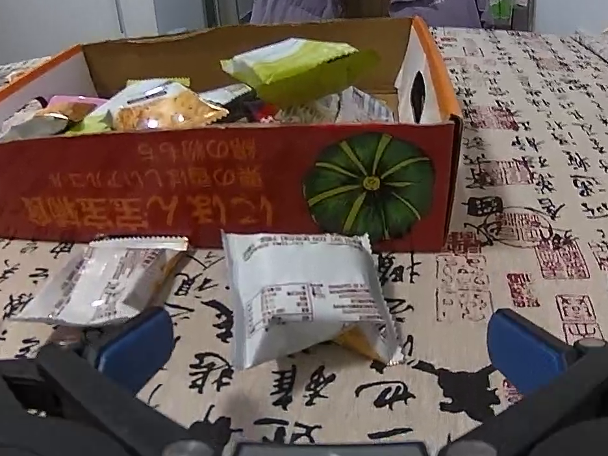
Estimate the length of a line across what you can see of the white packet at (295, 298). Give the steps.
True size ≈ 5.6 cm
Opposite edges: (232, 301), (382, 294)
Apparent size = √((382 - 232)² + (301 - 294)²) = 150 px
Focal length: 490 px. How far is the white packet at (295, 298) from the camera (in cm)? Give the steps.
Depth = focal length · true size / apparent size = 490 · 5.6 / 150 = 18.3 cm
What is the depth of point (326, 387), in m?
0.170
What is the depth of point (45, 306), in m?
0.193
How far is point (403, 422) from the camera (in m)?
0.155
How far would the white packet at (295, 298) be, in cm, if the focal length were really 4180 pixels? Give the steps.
Depth = focal length · true size / apparent size = 4180 · 5.6 / 150 = 156.1 cm
